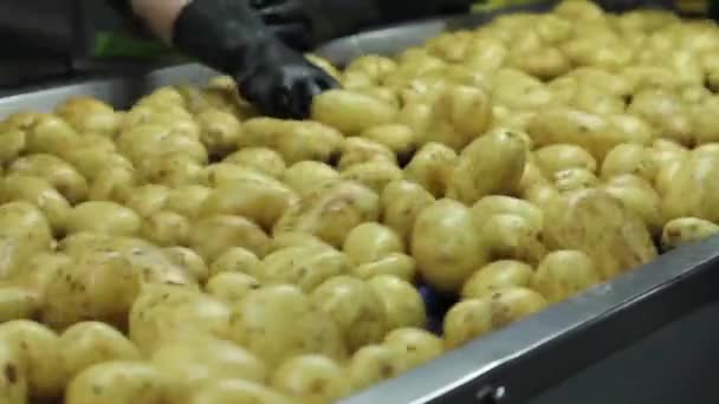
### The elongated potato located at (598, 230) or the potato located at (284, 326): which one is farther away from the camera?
the elongated potato

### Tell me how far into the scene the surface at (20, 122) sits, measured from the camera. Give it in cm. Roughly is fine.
182 cm

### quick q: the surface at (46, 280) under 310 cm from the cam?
yes

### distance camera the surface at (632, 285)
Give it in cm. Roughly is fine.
130 cm

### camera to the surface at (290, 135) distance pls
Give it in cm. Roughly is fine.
176 cm

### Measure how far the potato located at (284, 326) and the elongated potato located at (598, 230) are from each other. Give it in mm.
351 mm

